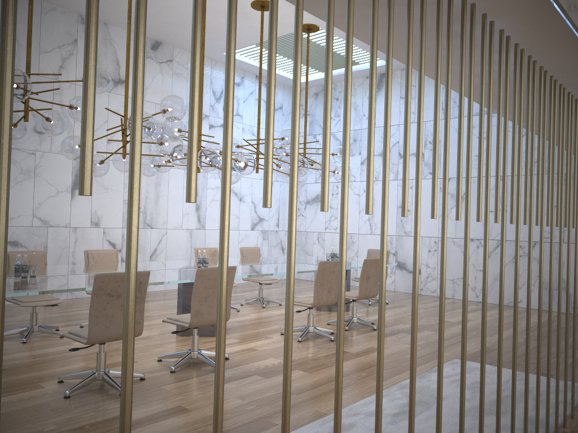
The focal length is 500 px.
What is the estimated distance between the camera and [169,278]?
16.8ft

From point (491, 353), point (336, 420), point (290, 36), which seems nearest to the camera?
point (336, 420)

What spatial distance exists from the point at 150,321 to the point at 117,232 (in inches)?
116

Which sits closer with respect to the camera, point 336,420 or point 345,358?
point 336,420

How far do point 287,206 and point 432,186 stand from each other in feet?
36.1

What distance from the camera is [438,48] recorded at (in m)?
2.00

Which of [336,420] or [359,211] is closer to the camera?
[336,420]

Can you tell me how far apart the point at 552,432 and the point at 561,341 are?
11.4 ft

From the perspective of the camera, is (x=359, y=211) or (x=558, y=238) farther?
(x=359, y=211)

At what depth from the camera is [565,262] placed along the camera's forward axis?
8.96 metres

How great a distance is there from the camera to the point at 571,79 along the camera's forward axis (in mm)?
3480

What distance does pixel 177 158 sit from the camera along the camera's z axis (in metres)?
5.57

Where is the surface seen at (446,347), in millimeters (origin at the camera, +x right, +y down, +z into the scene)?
(1912, 1584, 6067)

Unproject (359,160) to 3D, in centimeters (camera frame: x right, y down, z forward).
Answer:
(168, -133, 1194)

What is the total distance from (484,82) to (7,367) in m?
4.70

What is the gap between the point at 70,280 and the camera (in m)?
4.68

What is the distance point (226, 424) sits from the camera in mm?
3523

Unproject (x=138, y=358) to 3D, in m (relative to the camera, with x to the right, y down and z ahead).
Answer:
(-1.54, 1.46, 5.14)

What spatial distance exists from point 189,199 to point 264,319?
6549 millimetres

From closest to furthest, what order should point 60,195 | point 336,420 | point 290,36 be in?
point 336,420 → point 60,195 → point 290,36

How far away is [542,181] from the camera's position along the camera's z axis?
315 centimetres

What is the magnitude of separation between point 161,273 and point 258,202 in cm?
676

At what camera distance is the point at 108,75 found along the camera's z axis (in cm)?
512
